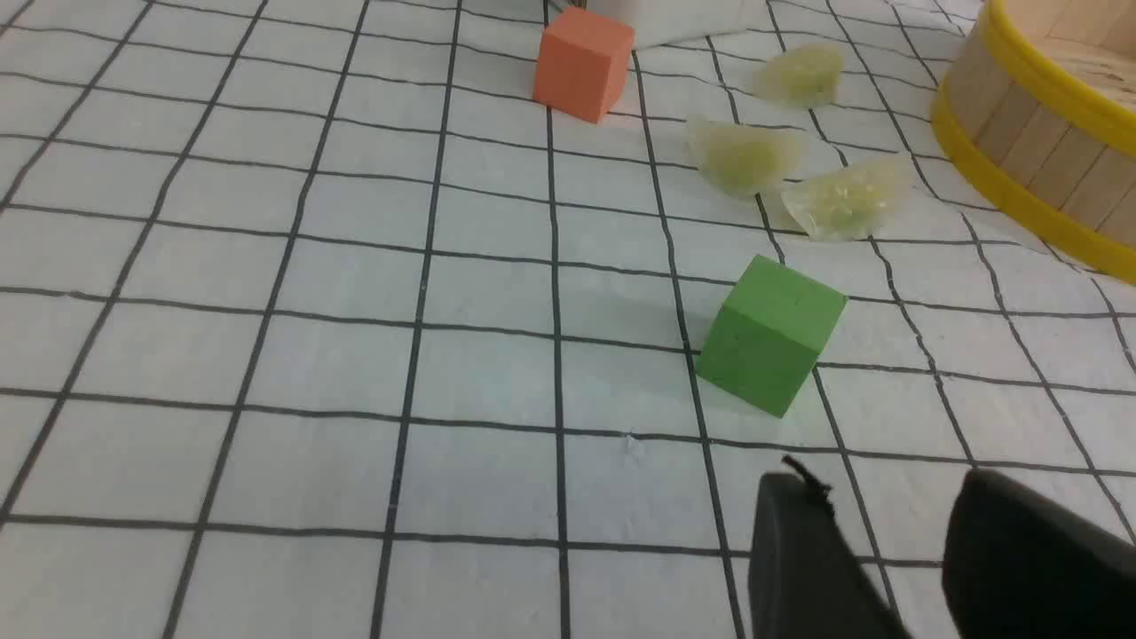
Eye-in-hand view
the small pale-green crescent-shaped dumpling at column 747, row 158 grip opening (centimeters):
4.9
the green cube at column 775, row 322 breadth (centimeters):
3.4
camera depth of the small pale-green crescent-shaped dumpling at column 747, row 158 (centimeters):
36.3
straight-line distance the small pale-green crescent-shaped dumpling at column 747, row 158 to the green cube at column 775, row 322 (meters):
0.129
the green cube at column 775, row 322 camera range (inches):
10.2
